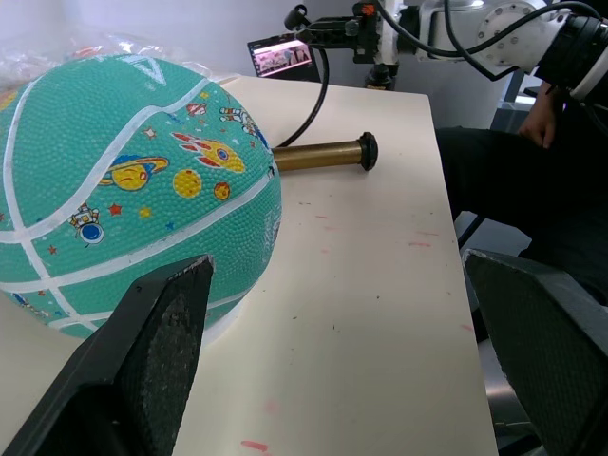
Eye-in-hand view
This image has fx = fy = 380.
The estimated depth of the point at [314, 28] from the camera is 0.381 m.
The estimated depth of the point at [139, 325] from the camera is 0.063 m.
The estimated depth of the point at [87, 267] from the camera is 0.147 m.
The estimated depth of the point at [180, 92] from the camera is 0.190 m.
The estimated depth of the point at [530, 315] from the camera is 0.076 m.
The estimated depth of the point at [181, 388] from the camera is 0.077 m.
